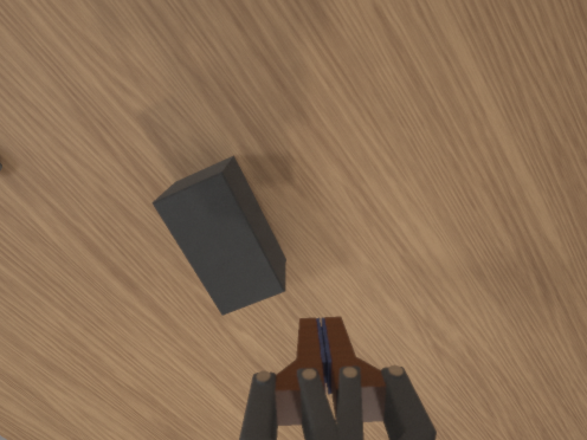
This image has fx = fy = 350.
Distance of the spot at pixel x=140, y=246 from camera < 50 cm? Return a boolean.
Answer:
True
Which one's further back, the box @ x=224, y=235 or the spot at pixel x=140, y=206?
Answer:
The spot at pixel x=140, y=206.
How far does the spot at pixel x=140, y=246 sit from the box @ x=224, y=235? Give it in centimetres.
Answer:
7 cm.
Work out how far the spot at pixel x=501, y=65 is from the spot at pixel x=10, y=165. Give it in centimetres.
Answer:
25 cm.
